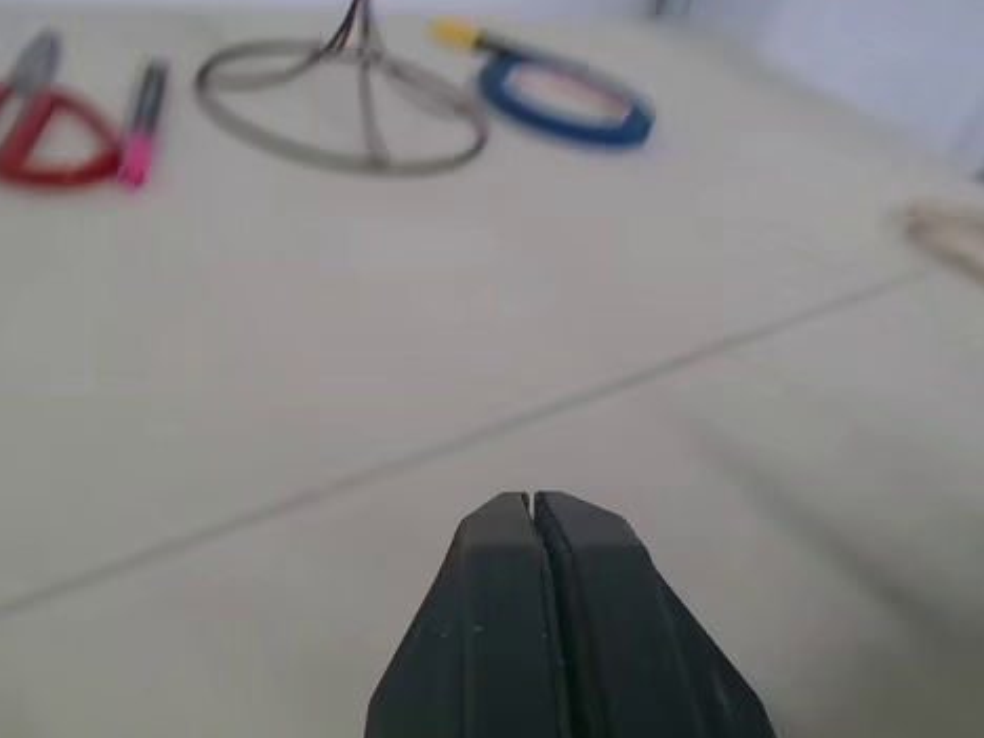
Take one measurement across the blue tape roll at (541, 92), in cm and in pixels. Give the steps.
Physical span ≈ 11.6 cm
Edge pixels: (480, 72), (649, 129)
Span in the image = √((649 - 480)² + (129 - 72)²) = 178 px
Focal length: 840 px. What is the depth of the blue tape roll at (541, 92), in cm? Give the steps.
Distance from the camera = focal length · physical span / span in the image = 840 · 11.6 / 178 = 54.7 cm
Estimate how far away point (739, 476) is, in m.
0.30
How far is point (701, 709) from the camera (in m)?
0.06
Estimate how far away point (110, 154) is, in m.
0.35
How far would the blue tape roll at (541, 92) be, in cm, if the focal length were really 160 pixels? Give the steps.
Distance from the camera = focal length · physical span / span in the image = 160 · 11.6 / 178 = 10.4 cm
